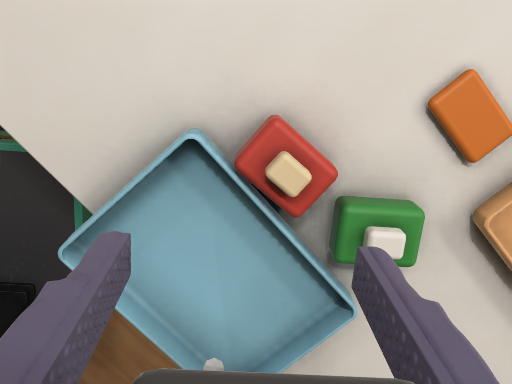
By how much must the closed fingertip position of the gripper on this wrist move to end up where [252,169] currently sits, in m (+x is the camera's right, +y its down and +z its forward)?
(0.002, -0.040, 0.131)

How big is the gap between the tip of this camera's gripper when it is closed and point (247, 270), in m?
0.184

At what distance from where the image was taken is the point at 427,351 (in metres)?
0.108

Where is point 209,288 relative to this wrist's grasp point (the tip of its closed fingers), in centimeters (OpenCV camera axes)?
(-3.1, 4.9, 18.4)

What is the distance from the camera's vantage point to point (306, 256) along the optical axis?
0.318m

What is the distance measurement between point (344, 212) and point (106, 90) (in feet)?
0.592

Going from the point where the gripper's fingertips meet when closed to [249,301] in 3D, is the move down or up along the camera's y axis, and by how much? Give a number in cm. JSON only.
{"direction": "down", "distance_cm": 6.0}

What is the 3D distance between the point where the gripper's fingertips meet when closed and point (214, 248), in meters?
0.177

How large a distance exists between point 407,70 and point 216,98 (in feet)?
0.429

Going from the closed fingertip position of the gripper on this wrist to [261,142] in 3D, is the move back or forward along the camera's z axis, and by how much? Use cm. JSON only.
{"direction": "forward", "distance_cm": 12.7}

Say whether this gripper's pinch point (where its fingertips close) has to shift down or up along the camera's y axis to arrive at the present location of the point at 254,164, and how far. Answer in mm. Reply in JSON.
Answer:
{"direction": "up", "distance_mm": 43}

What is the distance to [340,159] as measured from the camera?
32.7 cm

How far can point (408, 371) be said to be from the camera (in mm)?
113

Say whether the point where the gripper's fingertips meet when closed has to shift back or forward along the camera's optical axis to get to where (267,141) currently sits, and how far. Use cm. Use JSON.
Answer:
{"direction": "forward", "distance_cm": 12.6}

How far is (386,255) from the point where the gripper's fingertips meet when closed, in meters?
0.050

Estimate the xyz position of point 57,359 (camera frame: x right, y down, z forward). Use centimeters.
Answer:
(-4.2, 3.5, 9.7)

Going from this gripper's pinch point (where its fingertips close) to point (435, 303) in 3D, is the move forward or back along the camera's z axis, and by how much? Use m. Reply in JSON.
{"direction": "back", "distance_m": 0.038}

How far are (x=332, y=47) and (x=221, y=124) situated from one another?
90 mm

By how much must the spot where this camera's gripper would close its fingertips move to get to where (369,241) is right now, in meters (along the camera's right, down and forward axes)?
(0.079, 0.008, 0.135)

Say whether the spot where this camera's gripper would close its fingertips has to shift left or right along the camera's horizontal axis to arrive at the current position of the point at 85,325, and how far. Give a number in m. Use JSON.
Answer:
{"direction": "left", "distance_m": 0.038}
